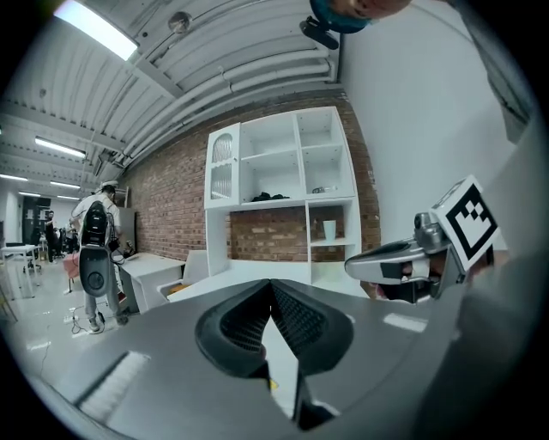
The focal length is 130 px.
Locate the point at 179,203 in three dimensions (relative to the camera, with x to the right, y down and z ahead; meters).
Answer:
(-1.138, -0.195, 1.411)

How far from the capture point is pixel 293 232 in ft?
3.419

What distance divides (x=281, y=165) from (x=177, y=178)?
1.401 meters

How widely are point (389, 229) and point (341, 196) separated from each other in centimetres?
50.9

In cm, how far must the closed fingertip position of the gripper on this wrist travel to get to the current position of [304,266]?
89.5

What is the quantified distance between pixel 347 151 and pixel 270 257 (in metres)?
0.964

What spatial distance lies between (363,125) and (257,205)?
1.168m

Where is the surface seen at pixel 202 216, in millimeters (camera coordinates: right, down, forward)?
(-746, -21, 1298)

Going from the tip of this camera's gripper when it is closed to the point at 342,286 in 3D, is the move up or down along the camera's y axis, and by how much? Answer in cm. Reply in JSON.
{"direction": "down", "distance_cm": 32.2}

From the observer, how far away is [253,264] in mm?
1027

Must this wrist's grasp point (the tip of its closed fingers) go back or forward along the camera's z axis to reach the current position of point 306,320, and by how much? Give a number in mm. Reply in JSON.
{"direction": "back", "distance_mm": 45}

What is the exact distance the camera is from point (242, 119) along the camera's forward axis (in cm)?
124.7

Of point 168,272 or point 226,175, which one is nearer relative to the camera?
point 226,175

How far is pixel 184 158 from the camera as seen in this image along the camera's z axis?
1.450 meters

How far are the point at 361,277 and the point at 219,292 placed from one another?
16.0cm

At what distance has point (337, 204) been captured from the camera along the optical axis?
81.4 cm

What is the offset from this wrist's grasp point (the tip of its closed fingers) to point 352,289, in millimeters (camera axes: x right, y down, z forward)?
(423, 323, 470)

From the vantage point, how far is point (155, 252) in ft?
5.027

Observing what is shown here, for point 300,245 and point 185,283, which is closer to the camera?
point 300,245

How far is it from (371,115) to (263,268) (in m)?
1.507

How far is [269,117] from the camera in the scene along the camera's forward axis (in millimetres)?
799

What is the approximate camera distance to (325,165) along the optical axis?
0.923 metres

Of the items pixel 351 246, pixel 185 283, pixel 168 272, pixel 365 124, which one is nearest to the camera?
pixel 351 246

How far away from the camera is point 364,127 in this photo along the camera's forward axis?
85.7 centimetres

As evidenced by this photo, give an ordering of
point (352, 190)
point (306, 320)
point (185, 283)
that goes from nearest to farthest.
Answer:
point (306, 320)
point (352, 190)
point (185, 283)

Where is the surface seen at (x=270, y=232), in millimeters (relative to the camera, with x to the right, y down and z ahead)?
(-7, 114, 1092)

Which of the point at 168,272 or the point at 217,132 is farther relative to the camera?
the point at 168,272
